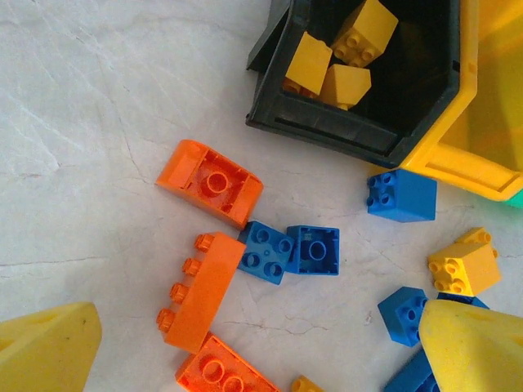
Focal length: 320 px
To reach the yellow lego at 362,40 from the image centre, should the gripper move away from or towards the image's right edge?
towards
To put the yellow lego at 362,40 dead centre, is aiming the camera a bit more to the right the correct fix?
yes
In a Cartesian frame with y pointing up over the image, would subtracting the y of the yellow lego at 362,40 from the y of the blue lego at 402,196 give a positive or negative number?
negative
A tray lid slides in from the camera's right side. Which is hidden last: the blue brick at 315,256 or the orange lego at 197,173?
the orange lego
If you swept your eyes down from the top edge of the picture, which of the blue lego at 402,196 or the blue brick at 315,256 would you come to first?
the blue lego
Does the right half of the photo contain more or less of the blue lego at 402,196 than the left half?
more
